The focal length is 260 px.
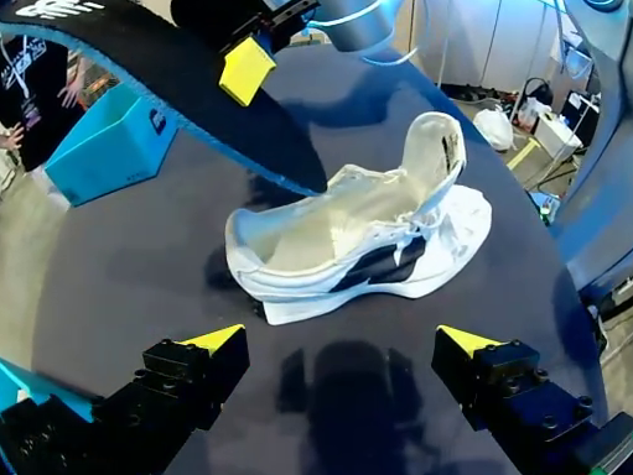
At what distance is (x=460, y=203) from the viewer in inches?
9.05

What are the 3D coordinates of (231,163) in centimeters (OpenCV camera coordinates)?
(-14.8, -12.4, 41.9)

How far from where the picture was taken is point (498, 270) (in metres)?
0.263

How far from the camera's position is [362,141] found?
41.5cm

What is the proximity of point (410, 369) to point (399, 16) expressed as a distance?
2199 mm

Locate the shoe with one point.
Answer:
[358,238]

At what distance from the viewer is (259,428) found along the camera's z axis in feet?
0.667

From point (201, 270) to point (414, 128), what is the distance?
0.938 feet

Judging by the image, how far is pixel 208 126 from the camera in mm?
85

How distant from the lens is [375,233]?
185 mm

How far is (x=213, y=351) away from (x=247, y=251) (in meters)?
0.118

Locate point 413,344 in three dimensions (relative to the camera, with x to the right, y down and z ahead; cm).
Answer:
(9.5, 10.9, 23.6)

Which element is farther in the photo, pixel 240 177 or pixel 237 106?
pixel 240 177

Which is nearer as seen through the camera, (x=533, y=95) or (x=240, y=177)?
(x=240, y=177)

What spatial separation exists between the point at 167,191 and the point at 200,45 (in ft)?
1.178

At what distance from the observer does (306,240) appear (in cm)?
23.5

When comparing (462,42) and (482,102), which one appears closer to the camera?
(462,42)

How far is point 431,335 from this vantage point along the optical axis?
0.237m
